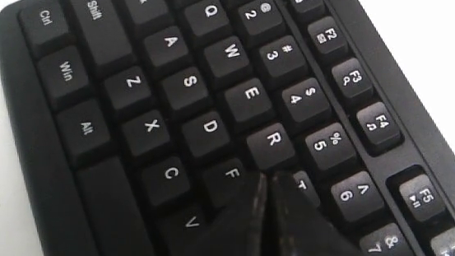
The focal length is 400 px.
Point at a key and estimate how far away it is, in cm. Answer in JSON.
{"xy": [117, 222], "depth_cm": 13.9}
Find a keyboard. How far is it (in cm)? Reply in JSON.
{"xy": [201, 60], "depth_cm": 15.4}
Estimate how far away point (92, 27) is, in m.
0.16
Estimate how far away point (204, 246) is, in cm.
7.5
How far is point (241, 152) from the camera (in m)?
0.14
